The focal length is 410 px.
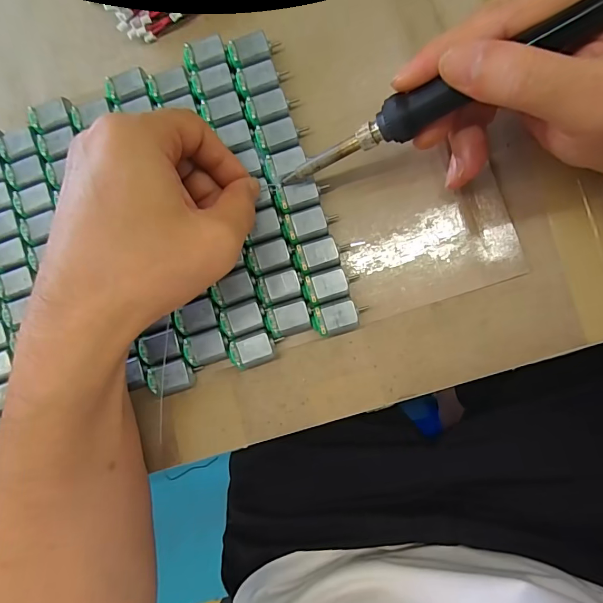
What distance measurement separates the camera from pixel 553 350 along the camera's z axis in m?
0.237

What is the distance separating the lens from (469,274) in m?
0.245

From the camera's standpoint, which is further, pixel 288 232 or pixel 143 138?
pixel 288 232

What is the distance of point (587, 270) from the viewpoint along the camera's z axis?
23.9 cm

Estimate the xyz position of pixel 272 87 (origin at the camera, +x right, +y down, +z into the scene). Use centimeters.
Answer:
(-1.8, -13.2, 25.2)

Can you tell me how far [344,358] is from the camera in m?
0.252

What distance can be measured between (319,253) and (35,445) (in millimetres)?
168

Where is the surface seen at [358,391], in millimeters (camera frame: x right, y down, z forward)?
(35, 56, 251)

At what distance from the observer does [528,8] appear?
16.7 centimetres

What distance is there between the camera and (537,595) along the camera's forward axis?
0.241m

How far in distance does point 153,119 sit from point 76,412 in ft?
0.435

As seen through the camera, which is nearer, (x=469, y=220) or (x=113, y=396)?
(x=113, y=396)

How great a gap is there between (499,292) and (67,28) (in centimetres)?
33.3

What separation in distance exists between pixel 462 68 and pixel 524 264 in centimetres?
12.4

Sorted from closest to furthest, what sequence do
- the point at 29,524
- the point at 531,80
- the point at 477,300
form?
the point at 531,80 → the point at 29,524 → the point at 477,300

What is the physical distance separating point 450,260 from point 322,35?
0.548 ft

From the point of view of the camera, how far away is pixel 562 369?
39.5 centimetres

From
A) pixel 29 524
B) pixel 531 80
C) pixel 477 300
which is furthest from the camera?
pixel 477 300

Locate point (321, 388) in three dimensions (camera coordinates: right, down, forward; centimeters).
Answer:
(1.3, 5.4, 25.2)

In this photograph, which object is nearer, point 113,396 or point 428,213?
point 113,396

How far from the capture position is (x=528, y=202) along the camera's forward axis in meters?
0.244

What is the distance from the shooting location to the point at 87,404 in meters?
0.182

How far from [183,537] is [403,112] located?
1166 mm
